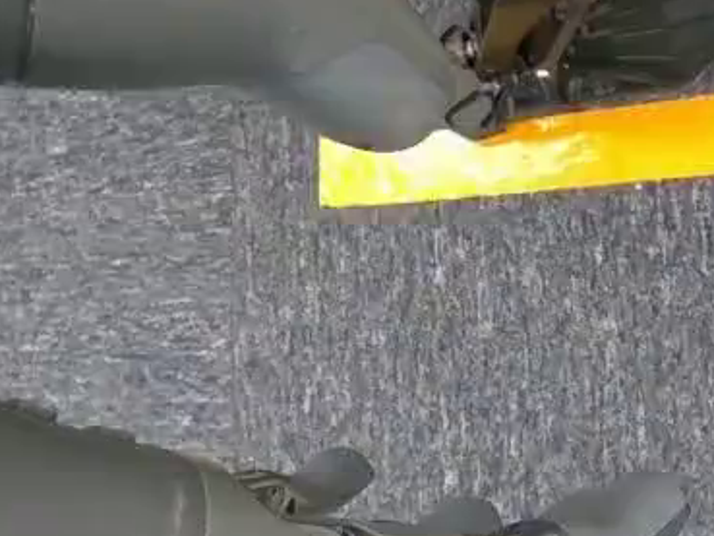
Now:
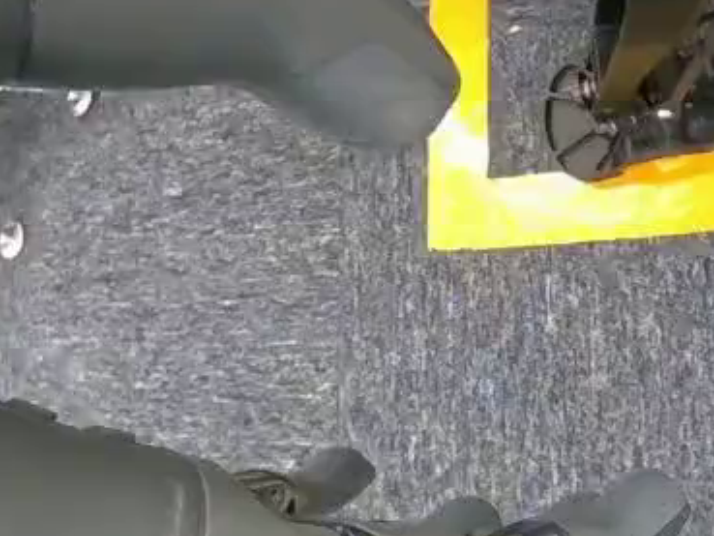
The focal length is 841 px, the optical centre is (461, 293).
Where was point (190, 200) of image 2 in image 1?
[76, 158]
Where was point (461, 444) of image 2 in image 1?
[355, 394]
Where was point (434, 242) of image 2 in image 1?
[325, 199]
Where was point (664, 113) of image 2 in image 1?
[542, 73]
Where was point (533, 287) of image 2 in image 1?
[422, 241]
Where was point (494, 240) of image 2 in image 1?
[384, 196]
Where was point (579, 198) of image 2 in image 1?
[465, 155]
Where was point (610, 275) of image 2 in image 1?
[495, 229]
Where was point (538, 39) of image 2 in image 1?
[425, 0]
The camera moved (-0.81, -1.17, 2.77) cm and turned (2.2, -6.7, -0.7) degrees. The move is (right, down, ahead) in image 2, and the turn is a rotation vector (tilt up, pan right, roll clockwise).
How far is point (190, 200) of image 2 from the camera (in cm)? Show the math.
Same point in image 1: (76, 158)
Lens distortion: small
Corrected for the turn = (76, 158) rotated by (-2.2, 6.7, 0.7) degrees = (192, 192)
Disparity in y = 192 - 200 = -8 px, too small to triangulate
Estimated depth ~ 93.1 cm
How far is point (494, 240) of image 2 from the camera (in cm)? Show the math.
Same point in image 1: (384, 196)
Lens distortion: small
Corrected for the turn = (384, 196) rotated by (-2.2, 6.7, 0.7) degrees = (484, 229)
Disparity in y = 229 - 240 = -11 px
Pixels from centre = 229 - 293 = -64 px
Depth = (focal length * move down - pixels from centre * move ahead) / disparity = (841 * (-1.17) - (-64) * 2.77) / (-11) = (-983.97 - (-177.28)) / (-11) = -806.69 / (-11) = 73.3 cm
